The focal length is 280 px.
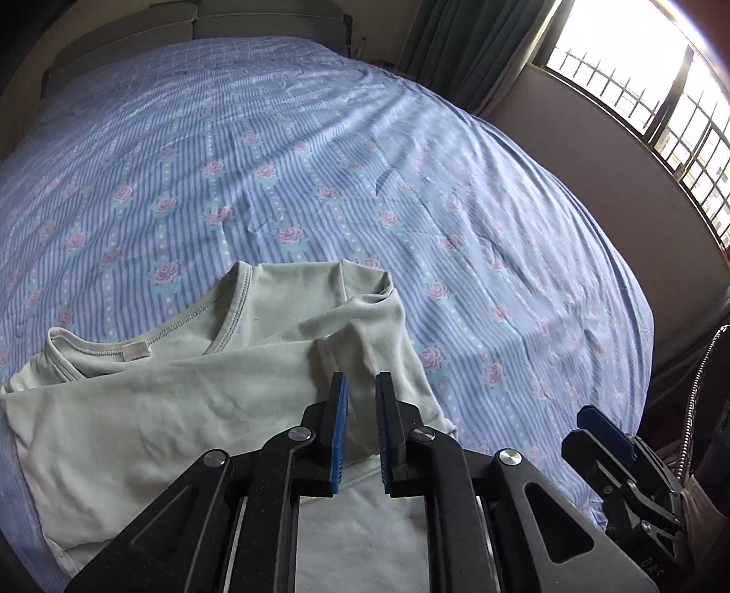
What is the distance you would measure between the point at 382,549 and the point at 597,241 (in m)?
0.693

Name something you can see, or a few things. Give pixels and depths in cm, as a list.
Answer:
- pale green small shirt [151,410]: 12.2 cm

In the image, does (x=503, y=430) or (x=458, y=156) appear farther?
(x=458, y=156)

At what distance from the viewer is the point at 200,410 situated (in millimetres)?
133

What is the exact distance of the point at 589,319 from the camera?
0.302 m

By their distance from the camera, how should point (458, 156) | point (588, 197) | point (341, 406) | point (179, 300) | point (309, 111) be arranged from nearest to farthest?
point (341, 406), point (179, 300), point (309, 111), point (458, 156), point (588, 197)

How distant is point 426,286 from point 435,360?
68 millimetres

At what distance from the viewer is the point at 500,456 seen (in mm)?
65

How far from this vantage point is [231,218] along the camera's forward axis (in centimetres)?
20.5

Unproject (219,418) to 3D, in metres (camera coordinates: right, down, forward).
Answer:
(-0.079, 0.061, 0.135)

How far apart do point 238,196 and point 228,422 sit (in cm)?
18.6

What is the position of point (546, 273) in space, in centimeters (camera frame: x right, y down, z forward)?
(24.8, -5.0, 31.4)

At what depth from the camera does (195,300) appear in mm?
168

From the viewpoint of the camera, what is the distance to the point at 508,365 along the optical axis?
220mm

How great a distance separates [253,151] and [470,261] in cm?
26.4

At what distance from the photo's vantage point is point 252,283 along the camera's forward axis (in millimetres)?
176

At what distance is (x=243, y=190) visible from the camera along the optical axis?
22.3 centimetres

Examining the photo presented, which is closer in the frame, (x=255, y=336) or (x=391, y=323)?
(x=255, y=336)
